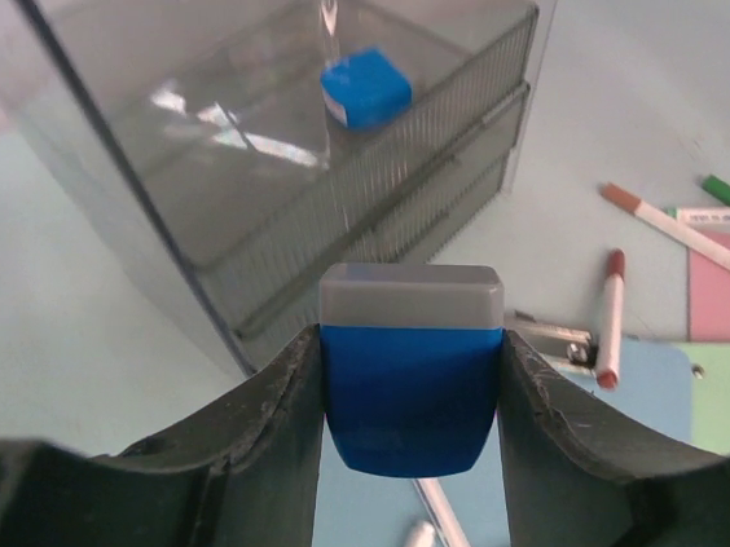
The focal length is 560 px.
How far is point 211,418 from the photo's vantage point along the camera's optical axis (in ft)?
0.29

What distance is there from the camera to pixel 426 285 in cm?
12.8

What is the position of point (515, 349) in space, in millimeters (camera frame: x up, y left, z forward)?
(-17, -34, 123)

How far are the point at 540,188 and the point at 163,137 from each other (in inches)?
11.00

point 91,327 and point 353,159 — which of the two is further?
point 91,327

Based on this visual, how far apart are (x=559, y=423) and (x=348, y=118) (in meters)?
0.26

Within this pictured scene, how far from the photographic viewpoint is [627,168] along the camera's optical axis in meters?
0.45

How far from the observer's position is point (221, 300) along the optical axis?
0.766 ft

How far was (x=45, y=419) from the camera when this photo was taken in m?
0.36

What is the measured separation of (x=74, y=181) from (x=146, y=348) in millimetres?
145

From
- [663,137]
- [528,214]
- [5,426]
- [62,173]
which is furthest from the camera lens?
[663,137]

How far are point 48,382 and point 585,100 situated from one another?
479 mm

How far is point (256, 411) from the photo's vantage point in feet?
0.30

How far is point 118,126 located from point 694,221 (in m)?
0.41

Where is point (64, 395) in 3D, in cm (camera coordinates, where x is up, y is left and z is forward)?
(-7.6, 18.5, 36.6)

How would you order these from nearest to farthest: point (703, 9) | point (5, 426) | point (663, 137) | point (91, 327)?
1. point (5, 426)
2. point (91, 327)
3. point (663, 137)
4. point (703, 9)

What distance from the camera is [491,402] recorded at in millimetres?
130

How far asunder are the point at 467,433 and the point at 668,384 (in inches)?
12.14

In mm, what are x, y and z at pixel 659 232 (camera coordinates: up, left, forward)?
(32, -229, 409)

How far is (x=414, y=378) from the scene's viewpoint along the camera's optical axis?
106mm

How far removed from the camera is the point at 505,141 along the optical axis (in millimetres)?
373

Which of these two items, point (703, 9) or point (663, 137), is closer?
point (663, 137)

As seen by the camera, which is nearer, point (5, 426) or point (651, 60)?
point (5, 426)
